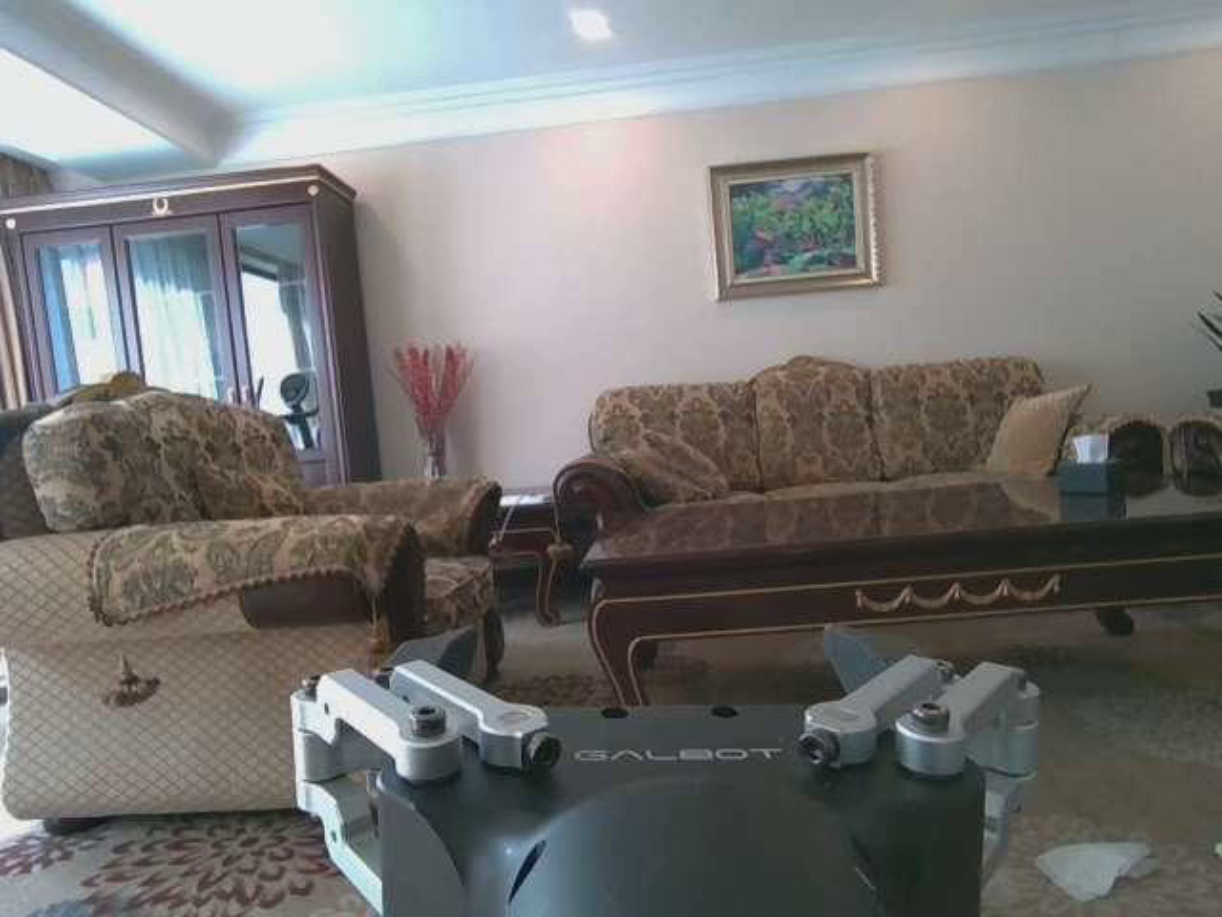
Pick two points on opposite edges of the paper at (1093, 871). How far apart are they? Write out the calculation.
Physical span ~ 17.1 cm
Endpoints: (1043, 874), (1152, 868)
Apparent span = sqrt((1152 - 1043)**2 + (874 - 868)**2) = 109 px
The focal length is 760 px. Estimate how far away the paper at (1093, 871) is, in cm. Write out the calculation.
Depth = focal length * physical span / apparent span = 760 * 17.1 / 109 = 119.2 cm
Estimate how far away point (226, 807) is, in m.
1.56
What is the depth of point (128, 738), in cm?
155.8
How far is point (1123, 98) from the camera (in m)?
3.46
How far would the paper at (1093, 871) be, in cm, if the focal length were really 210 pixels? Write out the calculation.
Depth = focal length * physical span / apparent span = 210 * 17.1 / 109 = 32.9 cm
